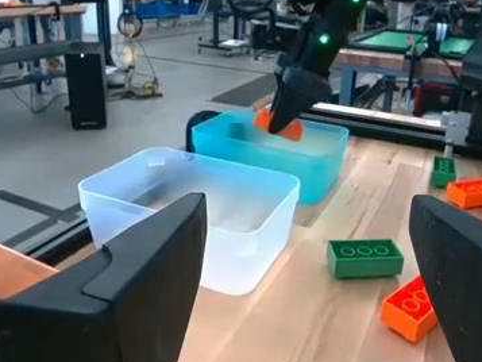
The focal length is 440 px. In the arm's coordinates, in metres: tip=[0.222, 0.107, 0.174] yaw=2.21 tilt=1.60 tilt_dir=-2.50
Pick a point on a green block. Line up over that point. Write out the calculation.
Green block: at (362, 258)
Going straight down, the gripper lands: below the picture
Error right in the picture ~ 0.070 m
Error up in the picture ~ 0.241 m
Picture right, in the arm's axes = (cos(yaw), sin(yaw)) = (cos(2.21), sin(2.21)) = (-0.597, 0.803)
Picture up, in the arm's axes = (-sin(yaw), cos(yaw)) = (-0.803, -0.597)
Move = error right * picture right + error up * picture up = 0.070 * (-0.597, 0.803) + 0.241 * (-0.803, -0.597) = (-0.235, -0.088) m
Goal = tip + move = (0.222, 0.107) + (-0.235, -0.088) = (-0.013, 0.019) m
Length of the move = sqrt((-0.235)**2 + (-0.088)**2) = 0.251 m
Lined up to begin with (within 0.02 m)? 0.251 >= 0.02, so no
